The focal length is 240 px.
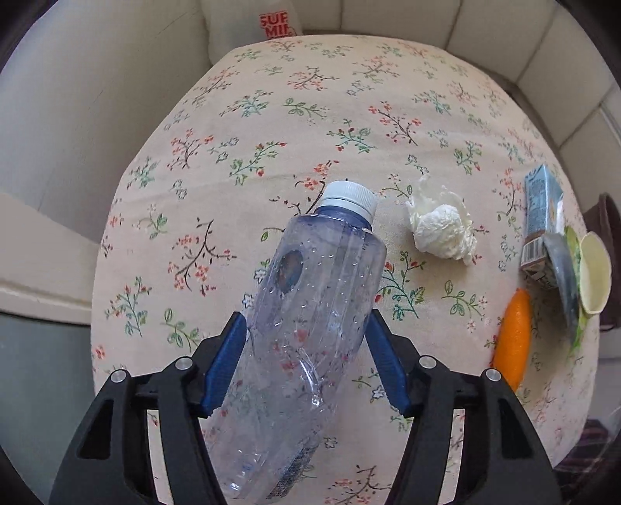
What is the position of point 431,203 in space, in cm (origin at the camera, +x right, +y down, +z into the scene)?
(8.2, -3.5, 13.8)

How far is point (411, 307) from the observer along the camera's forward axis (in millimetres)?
149

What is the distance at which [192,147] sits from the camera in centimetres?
19.5

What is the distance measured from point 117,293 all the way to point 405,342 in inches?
8.41

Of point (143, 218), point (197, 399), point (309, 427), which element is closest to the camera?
point (197, 399)

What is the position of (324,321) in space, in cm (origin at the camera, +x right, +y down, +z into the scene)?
(0.8, 2.8, 10.3)

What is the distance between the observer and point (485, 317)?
0.470ft

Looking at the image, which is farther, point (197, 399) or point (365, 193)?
point (365, 193)

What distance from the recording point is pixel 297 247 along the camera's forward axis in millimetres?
111

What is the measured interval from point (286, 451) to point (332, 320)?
2.91 inches

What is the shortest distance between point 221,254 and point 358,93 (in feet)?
0.678

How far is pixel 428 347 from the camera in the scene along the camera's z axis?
0.141 metres

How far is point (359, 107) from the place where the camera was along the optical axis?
0.197 m

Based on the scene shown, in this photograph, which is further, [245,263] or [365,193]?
[245,263]

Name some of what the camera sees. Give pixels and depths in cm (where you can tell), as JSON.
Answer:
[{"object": "crumpled white tissue", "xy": [443, 229], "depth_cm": 13.1}, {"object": "clear plastic bottle", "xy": [307, 311]}, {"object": "orange peel", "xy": [512, 342]}]

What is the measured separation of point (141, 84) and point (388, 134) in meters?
0.464

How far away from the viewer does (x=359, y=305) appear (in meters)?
0.107

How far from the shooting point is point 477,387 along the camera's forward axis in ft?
0.201
